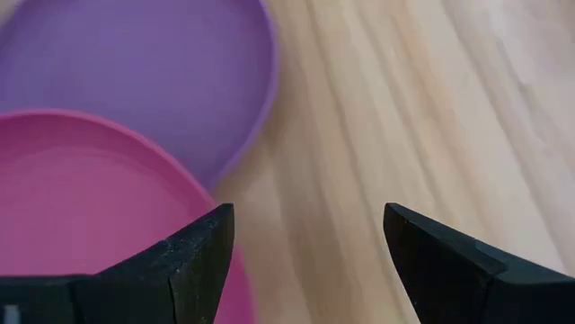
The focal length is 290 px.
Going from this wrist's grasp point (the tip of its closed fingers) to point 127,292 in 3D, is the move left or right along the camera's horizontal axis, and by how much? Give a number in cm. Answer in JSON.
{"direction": "left", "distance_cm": 3.5}

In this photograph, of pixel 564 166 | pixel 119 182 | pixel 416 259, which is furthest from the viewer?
pixel 564 166

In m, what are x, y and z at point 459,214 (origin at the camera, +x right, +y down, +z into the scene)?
(0.103, 0.030, 0.171)

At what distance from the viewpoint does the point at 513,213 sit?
0.554 feet

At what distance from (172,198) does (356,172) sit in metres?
0.108

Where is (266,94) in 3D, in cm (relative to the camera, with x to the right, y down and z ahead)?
(-1.2, -4.3, 18.0)

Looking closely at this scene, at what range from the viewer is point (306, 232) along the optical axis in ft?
0.574

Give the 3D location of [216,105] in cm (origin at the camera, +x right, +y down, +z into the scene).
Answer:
(-4.5, -3.8, 19.2)

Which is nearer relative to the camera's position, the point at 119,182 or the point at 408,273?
the point at 408,273

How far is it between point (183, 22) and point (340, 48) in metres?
0.116

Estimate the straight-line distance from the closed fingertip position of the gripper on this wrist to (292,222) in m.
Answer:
0.070

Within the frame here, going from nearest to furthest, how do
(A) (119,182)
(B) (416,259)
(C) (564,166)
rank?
(B) (416,259)
(A) (119,182)
(C) (564,166)

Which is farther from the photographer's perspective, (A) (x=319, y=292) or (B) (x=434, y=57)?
(B) (x=434, y=57)

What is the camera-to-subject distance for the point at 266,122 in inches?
7.64

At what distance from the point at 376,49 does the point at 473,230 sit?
131 mm

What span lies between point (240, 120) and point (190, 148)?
3.6 cm

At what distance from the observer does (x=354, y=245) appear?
171 millimetres

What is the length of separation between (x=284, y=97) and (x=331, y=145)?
4.6cm

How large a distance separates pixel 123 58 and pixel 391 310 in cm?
24.2

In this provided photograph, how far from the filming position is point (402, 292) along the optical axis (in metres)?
0.163

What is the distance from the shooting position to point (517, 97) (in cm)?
18.5

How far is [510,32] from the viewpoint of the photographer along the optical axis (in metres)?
0.197

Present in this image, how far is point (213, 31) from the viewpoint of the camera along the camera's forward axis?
207mm

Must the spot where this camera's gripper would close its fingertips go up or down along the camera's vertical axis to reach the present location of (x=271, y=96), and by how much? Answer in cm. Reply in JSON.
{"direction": "up", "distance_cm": 5.9}

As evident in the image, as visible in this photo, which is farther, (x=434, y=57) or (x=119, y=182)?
(x=434, y=57)

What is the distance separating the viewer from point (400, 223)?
9.3 cm

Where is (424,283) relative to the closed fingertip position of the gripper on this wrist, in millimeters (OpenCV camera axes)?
(29, 15, -28)
